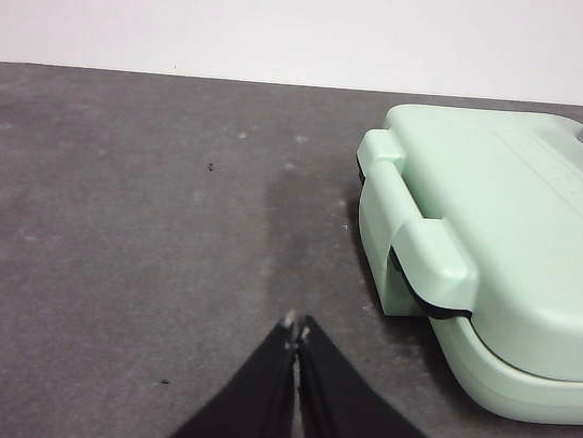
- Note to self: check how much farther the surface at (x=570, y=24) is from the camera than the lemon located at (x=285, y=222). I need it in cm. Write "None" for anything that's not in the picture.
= None
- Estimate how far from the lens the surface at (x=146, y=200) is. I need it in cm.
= 39.6
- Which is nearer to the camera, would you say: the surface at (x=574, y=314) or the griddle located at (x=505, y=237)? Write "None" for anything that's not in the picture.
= surface at (x=574, y=314)
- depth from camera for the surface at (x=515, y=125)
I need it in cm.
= 37.6
